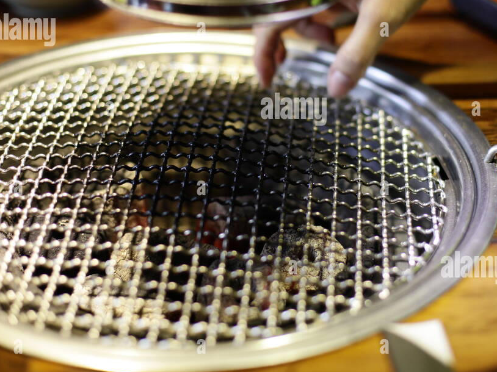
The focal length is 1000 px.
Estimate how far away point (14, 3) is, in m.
0.757
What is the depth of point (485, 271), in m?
0.529
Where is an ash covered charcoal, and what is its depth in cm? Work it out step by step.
Location: (306, 257)
Edge pixels: (261, 250), (345, 263)
Size in the image = √((345 - 261)² + (263 - 250)²) = 85 px
Real size ≈ 4.9 cm
Distance from the camera = focal length × real size / size in the image = 1000 × 4.9 / 85 = 57.6 cm
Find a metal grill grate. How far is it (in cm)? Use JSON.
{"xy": [172, 202], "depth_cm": 64.6}
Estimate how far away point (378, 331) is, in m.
0.497
